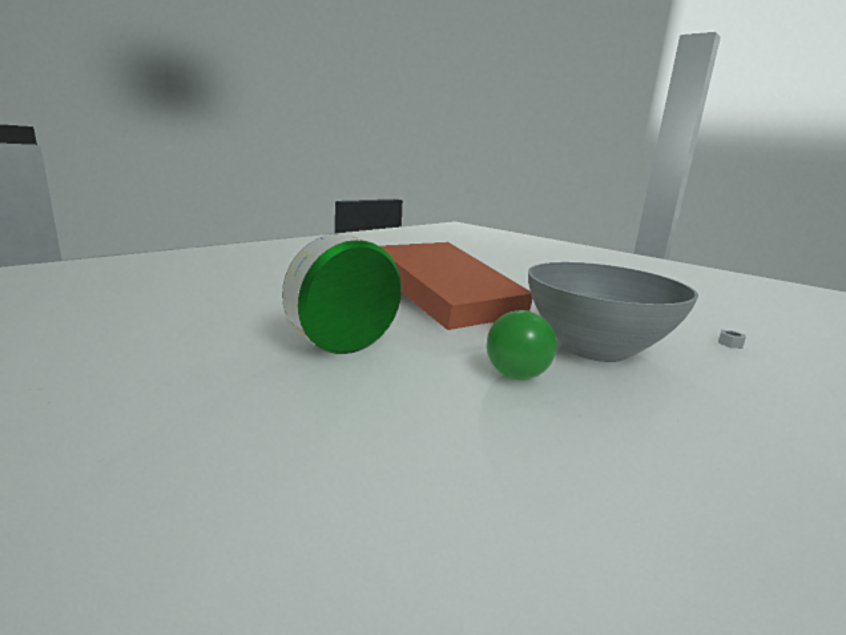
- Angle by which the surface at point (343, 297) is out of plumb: 0°
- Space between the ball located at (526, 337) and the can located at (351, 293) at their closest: 7.4cm
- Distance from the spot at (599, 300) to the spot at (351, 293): 17.1cm
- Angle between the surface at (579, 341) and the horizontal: 49°
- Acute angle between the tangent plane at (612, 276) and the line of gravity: 14°
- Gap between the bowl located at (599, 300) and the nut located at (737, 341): 7.6cm
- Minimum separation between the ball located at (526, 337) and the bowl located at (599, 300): 2.0cm
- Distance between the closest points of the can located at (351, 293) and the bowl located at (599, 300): 10.1cm
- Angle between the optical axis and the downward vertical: 71°
